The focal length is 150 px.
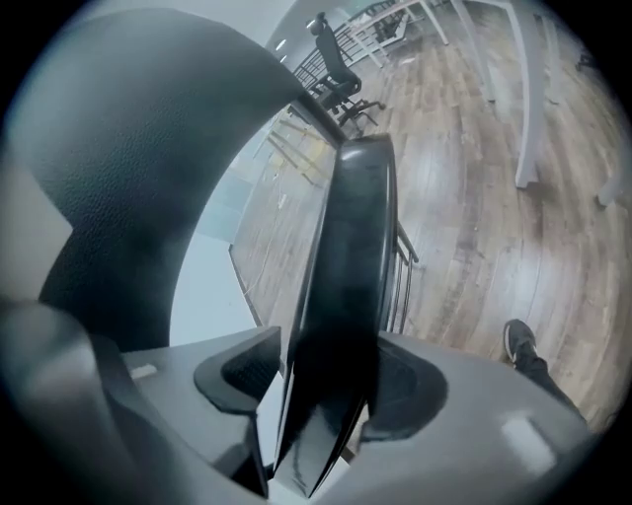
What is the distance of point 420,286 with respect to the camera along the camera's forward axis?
0.62 meters

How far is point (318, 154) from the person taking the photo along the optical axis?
110.9 centimetres

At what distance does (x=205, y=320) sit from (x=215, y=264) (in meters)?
1.88

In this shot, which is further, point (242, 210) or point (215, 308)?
point (242, 210)

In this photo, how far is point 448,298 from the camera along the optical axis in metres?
0.51

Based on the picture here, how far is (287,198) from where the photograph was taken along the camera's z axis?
2.01 m

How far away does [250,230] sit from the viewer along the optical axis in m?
3.13

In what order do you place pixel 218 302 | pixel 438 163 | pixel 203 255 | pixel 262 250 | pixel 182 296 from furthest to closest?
pixel 203 255 → pixel 262 250 → pixel 218 302 → pixel 182 296 → pixel 438 163

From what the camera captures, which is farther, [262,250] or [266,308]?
[262,250]

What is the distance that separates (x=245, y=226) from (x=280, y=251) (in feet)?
8.53

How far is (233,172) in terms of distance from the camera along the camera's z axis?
3.88 metres

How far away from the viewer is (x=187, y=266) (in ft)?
6.65

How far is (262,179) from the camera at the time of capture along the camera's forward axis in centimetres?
389.8

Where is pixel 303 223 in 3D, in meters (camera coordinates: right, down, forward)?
(-0.149, -0.320, 1.507)

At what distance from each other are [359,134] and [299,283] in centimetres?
154.1

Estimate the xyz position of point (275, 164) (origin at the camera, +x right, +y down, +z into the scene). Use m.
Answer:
(-0.934, -1.957, 2.865)

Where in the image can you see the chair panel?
(351, 247)

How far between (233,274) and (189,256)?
98.5 cm
